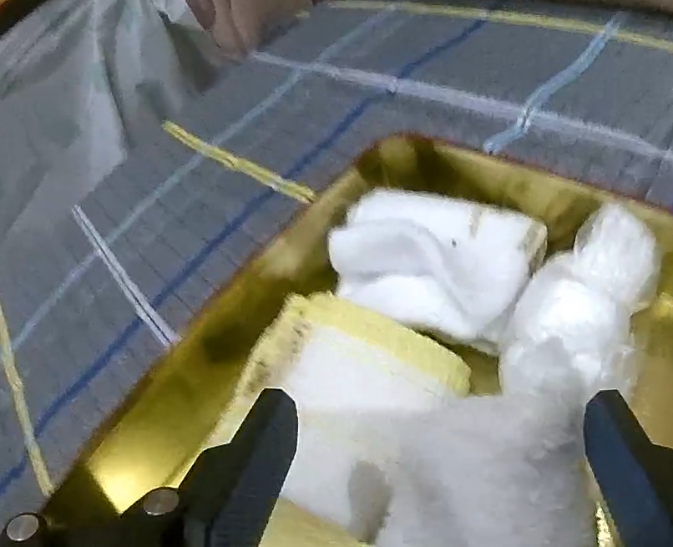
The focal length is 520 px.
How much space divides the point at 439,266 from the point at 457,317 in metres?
0.02

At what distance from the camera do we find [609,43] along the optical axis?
0.919ft

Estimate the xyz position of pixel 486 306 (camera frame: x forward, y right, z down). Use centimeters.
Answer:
(16.7, 5.0, 1.1)

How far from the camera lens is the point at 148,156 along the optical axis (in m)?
0.42

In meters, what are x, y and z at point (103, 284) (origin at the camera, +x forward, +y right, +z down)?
(0.322, -0.158, 0.008)

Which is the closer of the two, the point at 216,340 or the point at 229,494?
the point at 229,494

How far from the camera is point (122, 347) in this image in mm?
275

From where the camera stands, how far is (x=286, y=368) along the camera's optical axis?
0.579ft

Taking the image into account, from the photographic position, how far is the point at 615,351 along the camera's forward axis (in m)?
0.14

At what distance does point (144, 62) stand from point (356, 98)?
571 mm

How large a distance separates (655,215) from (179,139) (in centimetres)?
37.5

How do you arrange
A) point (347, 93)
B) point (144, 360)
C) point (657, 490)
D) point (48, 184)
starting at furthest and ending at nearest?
point (48, 184) > point (347, 93) > point (144, 360) > point (657, 490)

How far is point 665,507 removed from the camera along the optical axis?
6.3cm

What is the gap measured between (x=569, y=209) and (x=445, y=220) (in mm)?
48

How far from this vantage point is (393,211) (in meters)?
0.20

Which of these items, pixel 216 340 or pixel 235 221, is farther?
pixel 235 221

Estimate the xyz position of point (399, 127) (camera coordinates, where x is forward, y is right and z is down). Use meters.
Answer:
(0.300, 0.036, -0.088)

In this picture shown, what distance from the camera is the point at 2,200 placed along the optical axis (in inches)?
27.84

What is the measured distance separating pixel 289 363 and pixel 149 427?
68 mm

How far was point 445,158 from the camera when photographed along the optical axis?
20.7cm

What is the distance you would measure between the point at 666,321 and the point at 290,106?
0.30 m

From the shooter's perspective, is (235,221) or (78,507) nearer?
(78,507)

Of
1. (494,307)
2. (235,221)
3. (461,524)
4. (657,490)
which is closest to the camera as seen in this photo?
(657,490)
